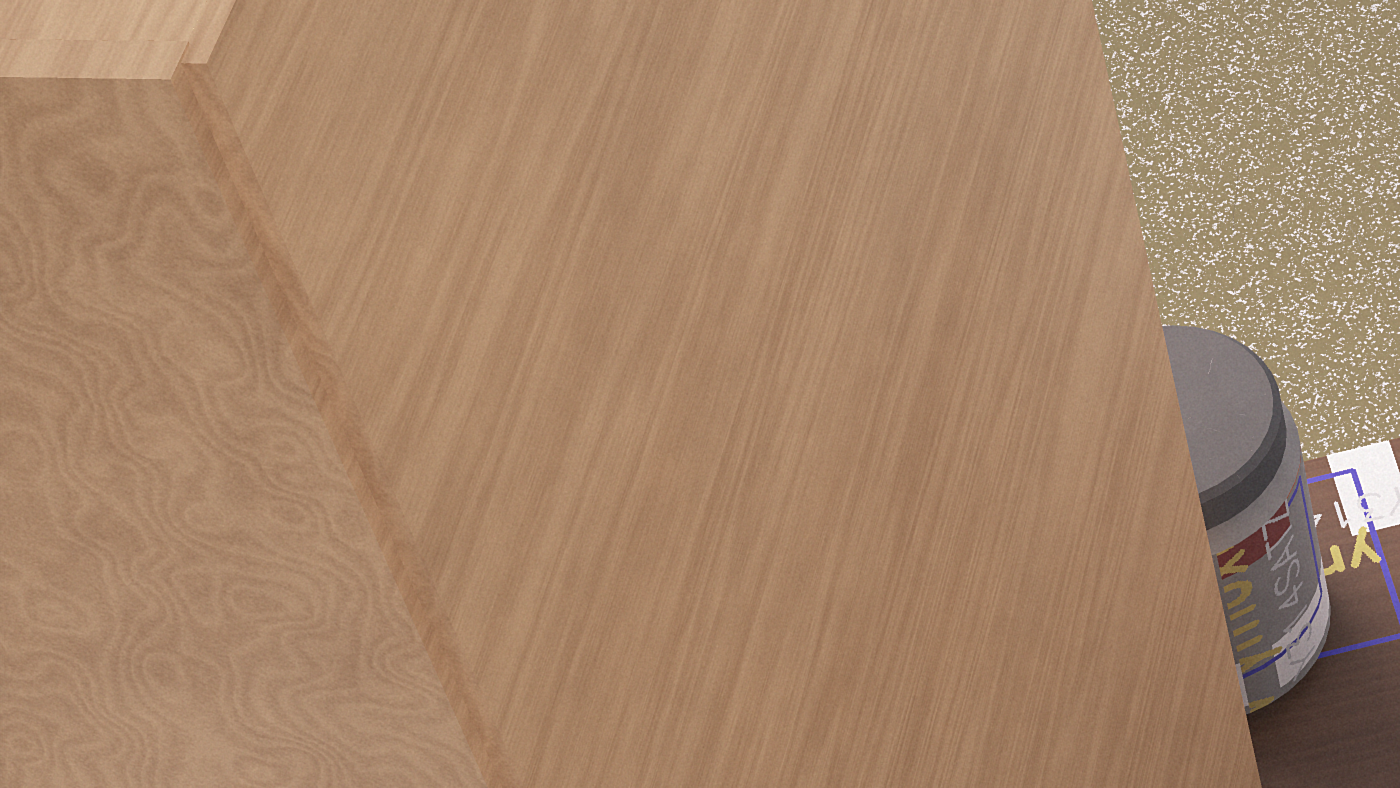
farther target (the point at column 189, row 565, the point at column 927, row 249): The point at column 927, row 249.
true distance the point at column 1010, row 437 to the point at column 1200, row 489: 22.7 cm.
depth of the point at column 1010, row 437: 85.2 cm.
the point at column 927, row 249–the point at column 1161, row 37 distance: 158.5 cm.
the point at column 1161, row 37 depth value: 234.7 cm.
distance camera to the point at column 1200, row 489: 106.8 cm.
